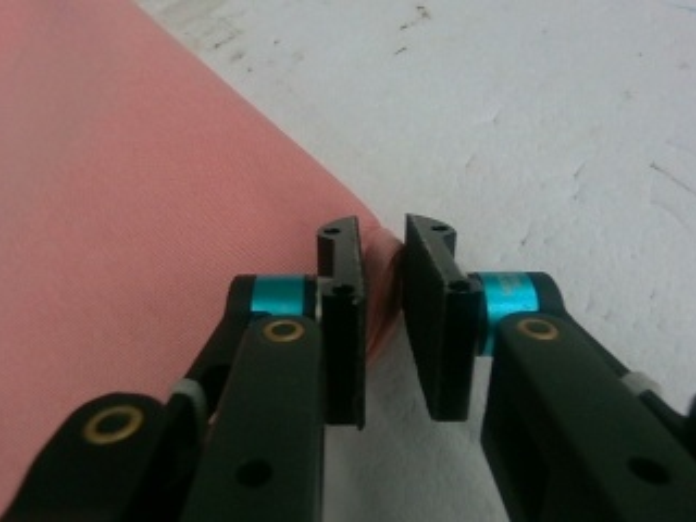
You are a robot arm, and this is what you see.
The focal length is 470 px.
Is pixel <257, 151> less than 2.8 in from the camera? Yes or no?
No.

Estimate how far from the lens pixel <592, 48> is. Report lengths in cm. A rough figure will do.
15

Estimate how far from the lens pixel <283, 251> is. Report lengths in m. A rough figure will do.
0.11

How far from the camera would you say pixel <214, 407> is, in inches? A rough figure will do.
3

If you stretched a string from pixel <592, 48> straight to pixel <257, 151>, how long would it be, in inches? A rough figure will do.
4

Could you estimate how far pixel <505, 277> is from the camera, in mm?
80

